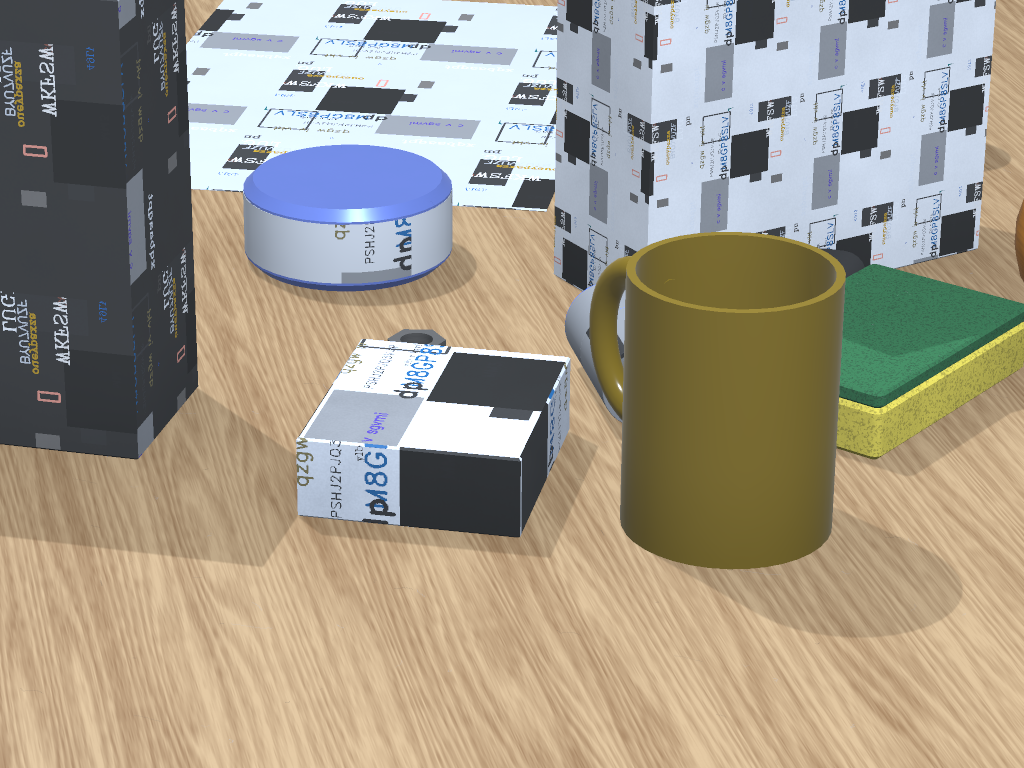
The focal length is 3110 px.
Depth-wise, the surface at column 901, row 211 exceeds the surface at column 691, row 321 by 26.8 cm.
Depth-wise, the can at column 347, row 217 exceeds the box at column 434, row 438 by 18.3 cm.
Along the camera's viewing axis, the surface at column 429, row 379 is 109.0 cm out.
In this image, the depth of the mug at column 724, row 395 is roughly 99.9 cm.
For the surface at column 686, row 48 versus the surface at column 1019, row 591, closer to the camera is the surface at column 1019, row 591.
